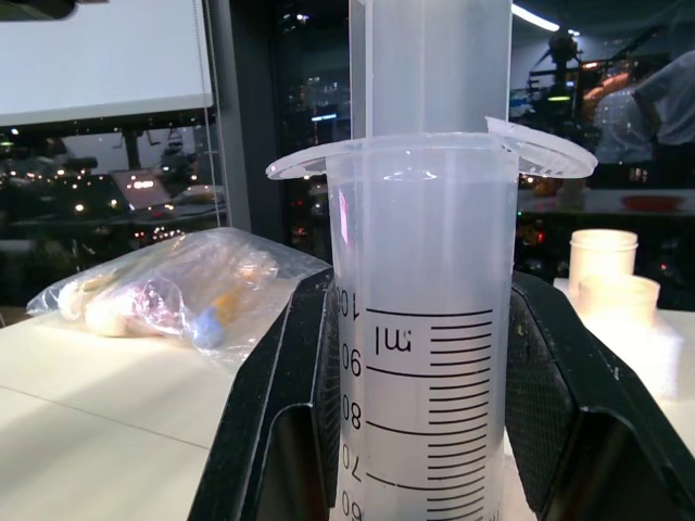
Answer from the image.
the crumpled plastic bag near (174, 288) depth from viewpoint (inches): 18.1
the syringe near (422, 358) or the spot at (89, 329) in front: syringe near (422, 358)
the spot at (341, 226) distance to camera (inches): 3.1
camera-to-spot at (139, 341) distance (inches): 20.0
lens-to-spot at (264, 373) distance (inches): 2.6
